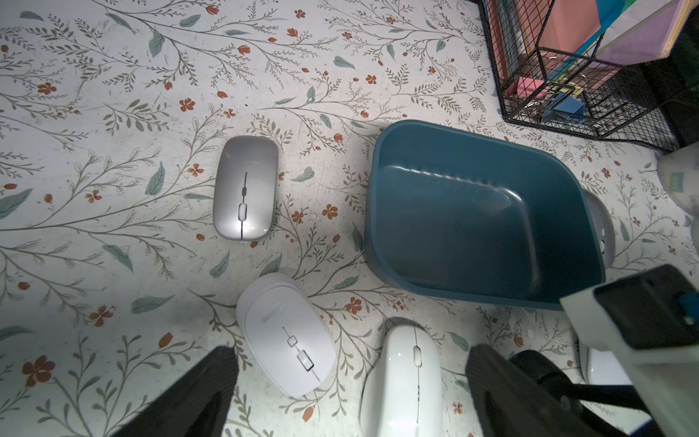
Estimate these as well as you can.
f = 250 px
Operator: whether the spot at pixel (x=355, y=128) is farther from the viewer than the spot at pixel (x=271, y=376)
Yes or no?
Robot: yes
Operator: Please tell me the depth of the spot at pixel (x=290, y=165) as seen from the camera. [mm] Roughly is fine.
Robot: It's roughly 280mm from the lens.
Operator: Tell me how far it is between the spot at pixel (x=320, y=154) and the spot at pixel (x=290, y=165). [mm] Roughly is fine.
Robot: About 38mm apart.
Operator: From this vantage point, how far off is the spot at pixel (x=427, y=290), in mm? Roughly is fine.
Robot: That's 199mm.
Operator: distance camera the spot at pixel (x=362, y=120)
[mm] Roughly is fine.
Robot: 323mm.
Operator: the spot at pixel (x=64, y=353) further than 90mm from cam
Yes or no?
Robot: yes
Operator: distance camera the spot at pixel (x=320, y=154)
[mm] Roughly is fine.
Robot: Estimated at 293mm.
